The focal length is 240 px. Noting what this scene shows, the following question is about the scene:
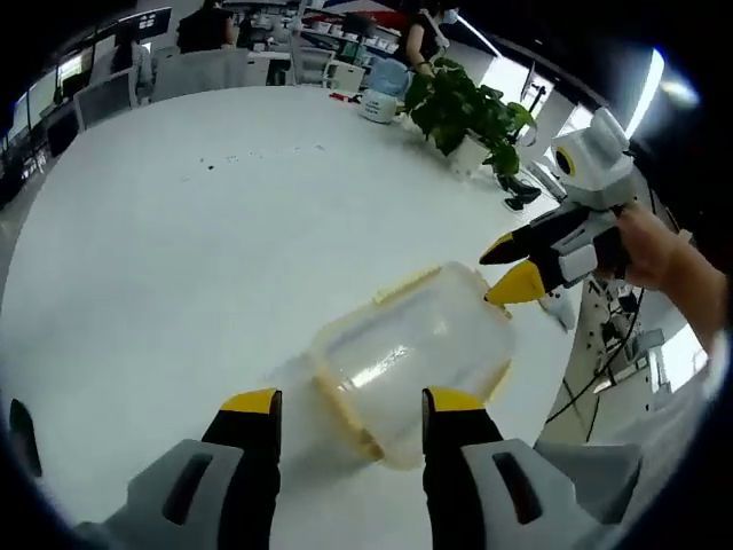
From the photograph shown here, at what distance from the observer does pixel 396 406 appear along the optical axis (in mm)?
198

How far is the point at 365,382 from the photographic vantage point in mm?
203

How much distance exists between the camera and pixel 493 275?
0.361 m

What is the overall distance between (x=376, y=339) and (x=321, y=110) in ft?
2.111

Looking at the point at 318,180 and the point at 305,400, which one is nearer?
the point at 305,400

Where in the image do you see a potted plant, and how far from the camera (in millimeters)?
(470,112), 412 millimeters

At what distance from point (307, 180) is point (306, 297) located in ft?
0.658

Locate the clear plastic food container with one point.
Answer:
[415, 350]

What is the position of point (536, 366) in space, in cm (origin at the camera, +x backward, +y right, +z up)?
(-28.3, 26.6, -13.4)

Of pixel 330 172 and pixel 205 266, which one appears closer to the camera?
pixel 205 266

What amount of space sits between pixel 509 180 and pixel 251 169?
2.530 ft

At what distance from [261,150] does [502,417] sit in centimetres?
53.6

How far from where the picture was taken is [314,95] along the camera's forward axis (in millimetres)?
660

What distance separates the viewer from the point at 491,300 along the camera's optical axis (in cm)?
17.3

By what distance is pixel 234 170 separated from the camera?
1.005ft

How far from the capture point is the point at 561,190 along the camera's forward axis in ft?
7.283

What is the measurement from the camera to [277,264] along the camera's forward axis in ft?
0.794

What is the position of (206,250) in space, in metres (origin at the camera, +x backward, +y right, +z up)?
(-0.221, -0.167, 0.030)

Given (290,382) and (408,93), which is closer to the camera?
(290,382)
